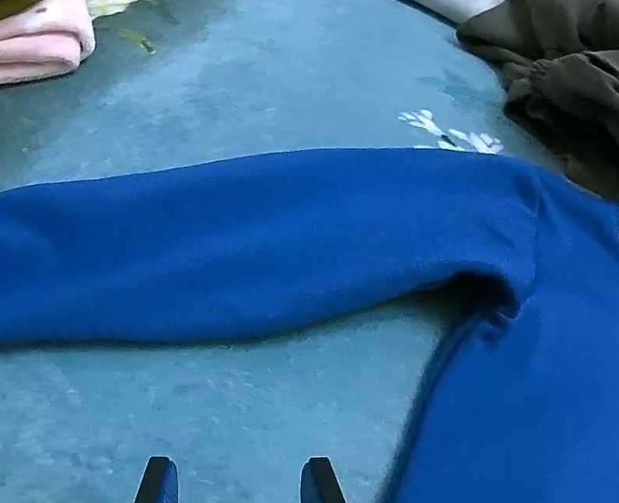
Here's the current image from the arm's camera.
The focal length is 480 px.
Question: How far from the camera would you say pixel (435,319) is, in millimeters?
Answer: Roughly 251 mm

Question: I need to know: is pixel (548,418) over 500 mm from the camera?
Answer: No

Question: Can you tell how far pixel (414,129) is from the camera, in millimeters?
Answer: Roughly 351 mm

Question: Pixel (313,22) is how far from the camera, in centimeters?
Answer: Roughly 41.9 cm

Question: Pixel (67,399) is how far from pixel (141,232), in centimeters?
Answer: Roughly 8.3 cm

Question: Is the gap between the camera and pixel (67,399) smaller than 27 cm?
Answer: Yes

